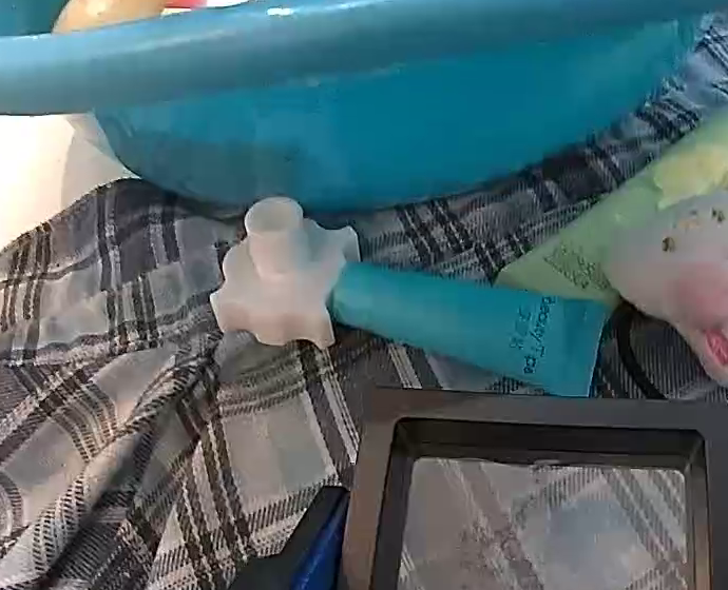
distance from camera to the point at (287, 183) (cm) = 17.5
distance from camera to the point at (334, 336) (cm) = 17.6
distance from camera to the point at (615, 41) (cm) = 13.5
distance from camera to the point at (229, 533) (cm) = 15.0
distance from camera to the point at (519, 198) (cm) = 19.8
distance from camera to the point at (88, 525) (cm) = 14.9
